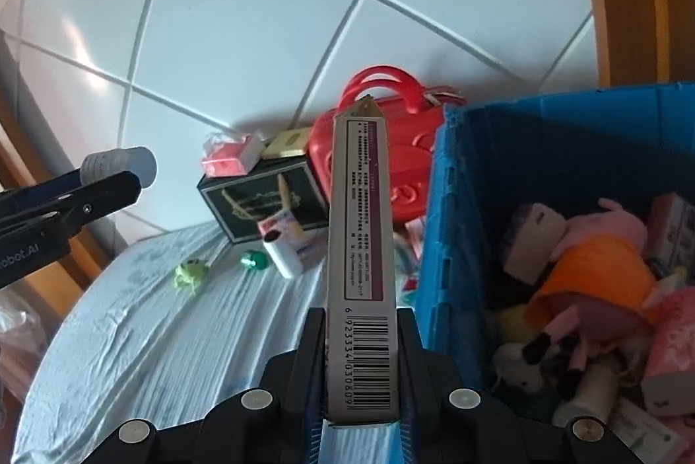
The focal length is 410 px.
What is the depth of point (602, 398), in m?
0.29
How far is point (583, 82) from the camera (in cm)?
77.1
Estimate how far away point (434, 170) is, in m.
0.41
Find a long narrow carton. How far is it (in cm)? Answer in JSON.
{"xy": [359, 226], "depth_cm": 11.7}
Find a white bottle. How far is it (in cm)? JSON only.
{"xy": [118, 163], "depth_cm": 20.2}
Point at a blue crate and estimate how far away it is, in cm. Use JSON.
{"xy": [445, 226], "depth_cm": 31.8}
